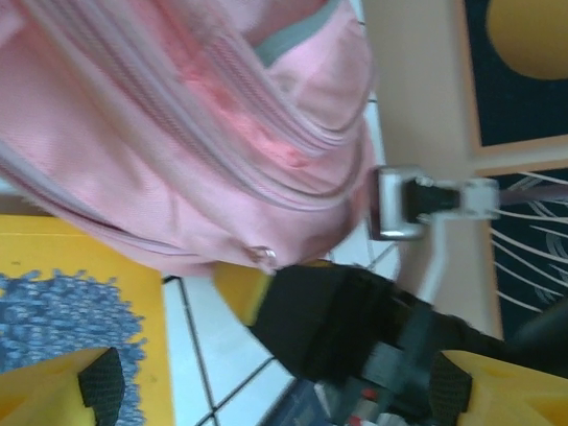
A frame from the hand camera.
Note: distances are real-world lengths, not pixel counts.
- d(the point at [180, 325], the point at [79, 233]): 98 mm.
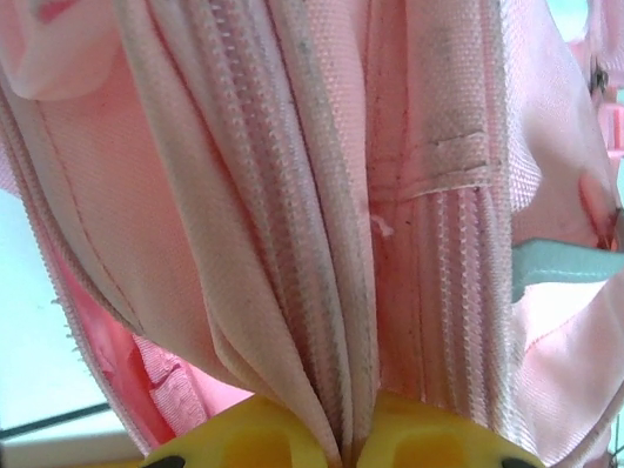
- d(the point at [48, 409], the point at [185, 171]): 156 mm.
